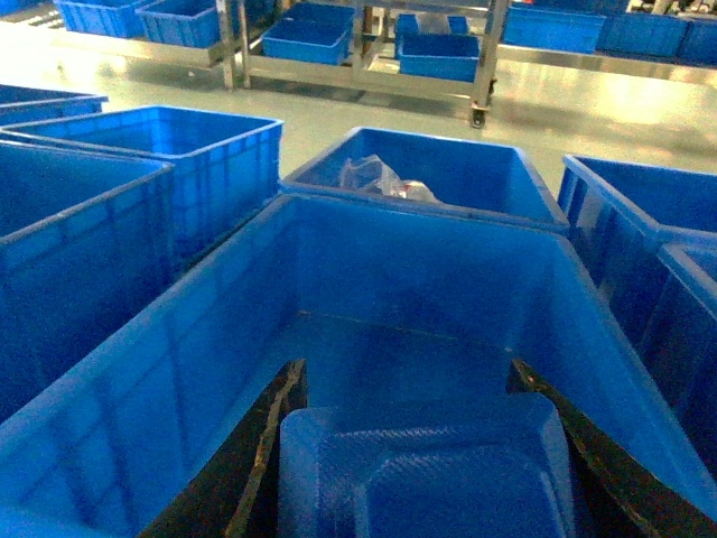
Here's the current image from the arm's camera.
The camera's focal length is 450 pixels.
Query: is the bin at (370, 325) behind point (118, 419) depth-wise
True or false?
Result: True
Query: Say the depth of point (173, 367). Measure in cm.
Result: Roughly 31.0 centimetres from the viewpoint.
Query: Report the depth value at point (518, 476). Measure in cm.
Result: Roughly 6.5 centimetres.
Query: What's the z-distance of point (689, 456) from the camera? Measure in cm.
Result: I'd estimate 22.3 centimetres.
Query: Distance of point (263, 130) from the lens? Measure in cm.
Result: Maybe 89.0 centimetres.
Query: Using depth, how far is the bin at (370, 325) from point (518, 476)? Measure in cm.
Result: Around 51.1 centimetres.
